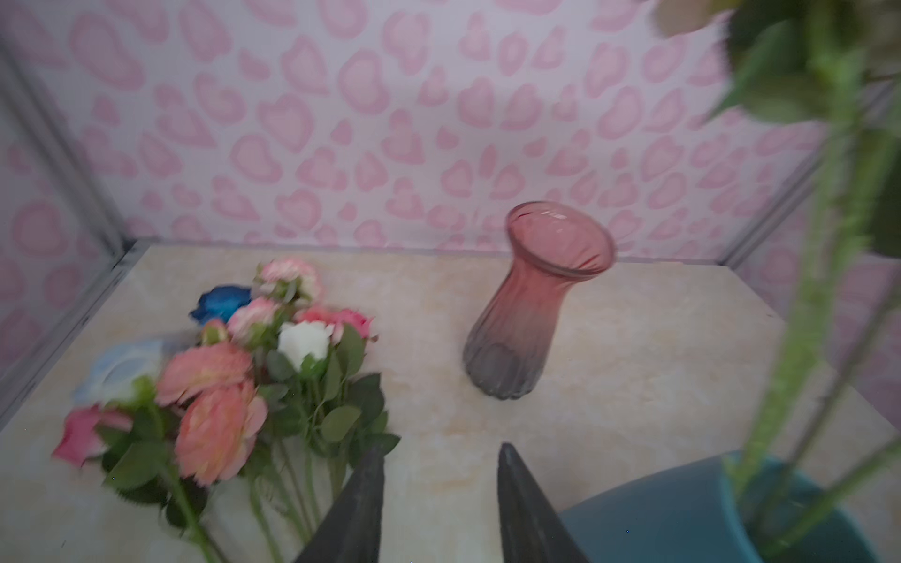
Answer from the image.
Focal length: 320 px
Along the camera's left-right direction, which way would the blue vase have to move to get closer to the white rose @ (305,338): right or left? Left
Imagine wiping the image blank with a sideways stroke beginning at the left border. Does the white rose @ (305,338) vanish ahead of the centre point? Yes
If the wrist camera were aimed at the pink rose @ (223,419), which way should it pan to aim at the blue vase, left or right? Right
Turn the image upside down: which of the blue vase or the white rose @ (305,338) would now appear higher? The blue vase
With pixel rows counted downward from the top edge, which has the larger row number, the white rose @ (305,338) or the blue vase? The blue vase
